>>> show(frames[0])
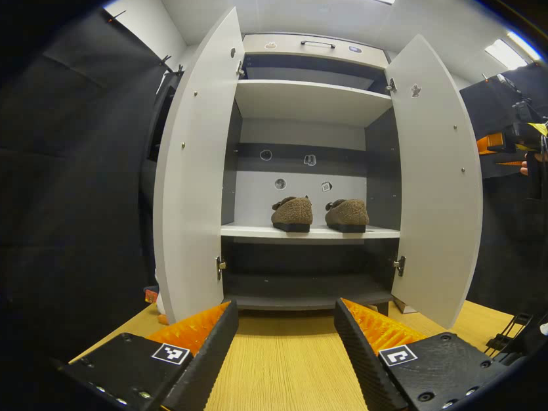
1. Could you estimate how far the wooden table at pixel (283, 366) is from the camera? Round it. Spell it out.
thirty-three centimetres
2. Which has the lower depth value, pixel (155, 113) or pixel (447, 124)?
pixel (447, 124)
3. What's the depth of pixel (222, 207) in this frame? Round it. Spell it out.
fifty-seven centimetres
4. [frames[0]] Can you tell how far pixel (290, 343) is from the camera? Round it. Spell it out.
forty-three centimetres
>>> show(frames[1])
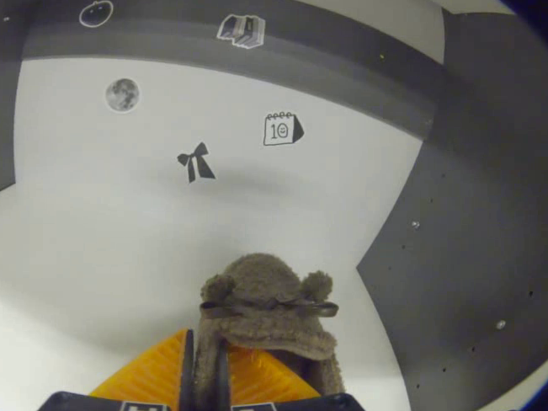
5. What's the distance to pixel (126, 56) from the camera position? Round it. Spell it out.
twenty centimetres
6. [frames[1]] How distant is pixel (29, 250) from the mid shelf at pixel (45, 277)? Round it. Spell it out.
five centimetres
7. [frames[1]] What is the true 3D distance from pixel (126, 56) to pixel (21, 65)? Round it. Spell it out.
fifteen centimetres
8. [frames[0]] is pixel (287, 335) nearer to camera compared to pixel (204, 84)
no
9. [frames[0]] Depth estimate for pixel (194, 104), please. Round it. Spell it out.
twenty-seven centimetres
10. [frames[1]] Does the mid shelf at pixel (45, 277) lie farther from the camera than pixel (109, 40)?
no
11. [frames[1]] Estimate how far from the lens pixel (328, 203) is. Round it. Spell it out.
thirty centimetres
